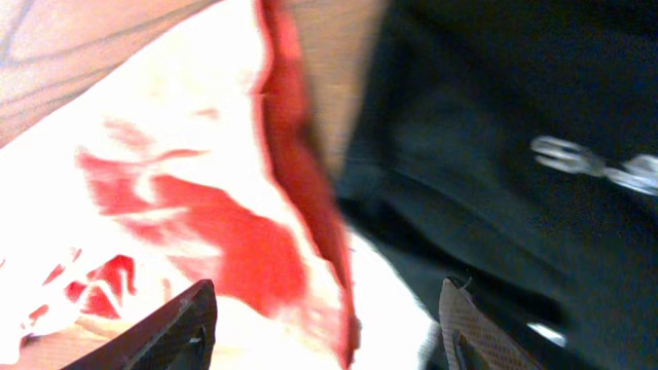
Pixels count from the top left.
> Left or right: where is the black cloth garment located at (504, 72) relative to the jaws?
Right.
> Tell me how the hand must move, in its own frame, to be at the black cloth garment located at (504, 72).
6.6 cm to the right; 5.7 cm up; 5.8 cm forward.
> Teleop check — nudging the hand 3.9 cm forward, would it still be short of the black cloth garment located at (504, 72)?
Yes.
